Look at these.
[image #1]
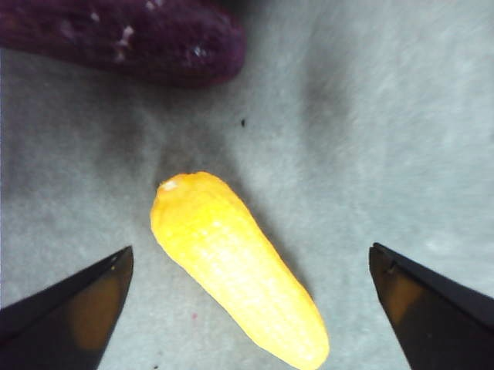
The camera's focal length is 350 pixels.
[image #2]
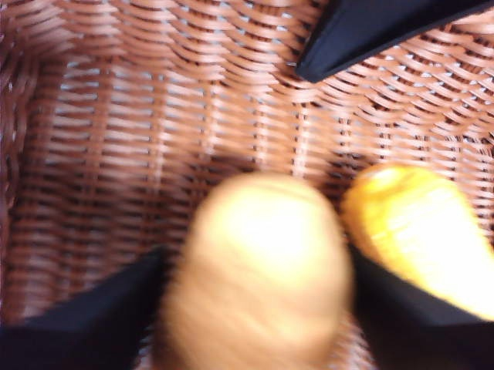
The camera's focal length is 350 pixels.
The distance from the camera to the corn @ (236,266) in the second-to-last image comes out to 0.157 m.
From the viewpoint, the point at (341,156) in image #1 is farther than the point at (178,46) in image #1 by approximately 0.072 m.
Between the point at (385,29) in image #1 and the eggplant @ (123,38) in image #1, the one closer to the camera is the eggplant @ (123,38) in image #1.
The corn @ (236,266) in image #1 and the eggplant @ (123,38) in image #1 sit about 0.105 m from each other.
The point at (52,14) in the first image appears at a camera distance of 0.130 m.
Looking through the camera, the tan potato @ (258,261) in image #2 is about 0.096 m away.
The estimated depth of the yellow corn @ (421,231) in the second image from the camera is 0.137 m.
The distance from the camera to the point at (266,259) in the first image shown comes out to 0.166 m.
